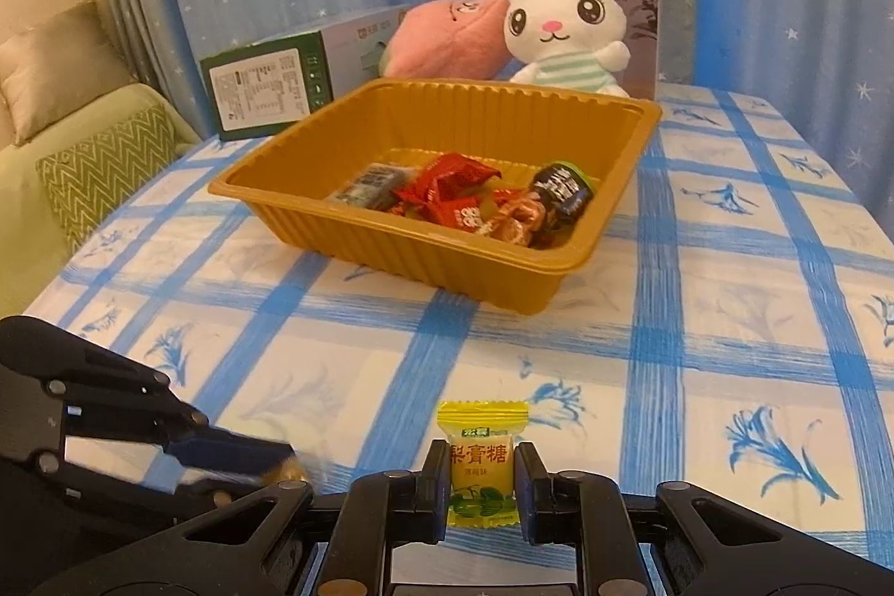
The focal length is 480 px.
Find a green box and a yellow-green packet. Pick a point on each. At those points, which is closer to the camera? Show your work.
Green box: pixel (264, 85), depth ~ 48.6 cm
Yellow-green packet: pixel (481, 432), depth ~ 14.3 cm
Compare the depths: 14.3 < 48.6
Closer to the camera: yellow-green packet
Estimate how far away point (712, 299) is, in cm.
26.2
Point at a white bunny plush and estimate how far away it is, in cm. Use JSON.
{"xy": [566, 30], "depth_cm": 36.8}
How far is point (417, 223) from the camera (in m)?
0.23
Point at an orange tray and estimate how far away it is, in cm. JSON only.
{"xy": [516, 129], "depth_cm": 36.7}
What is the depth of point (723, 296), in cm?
26.2
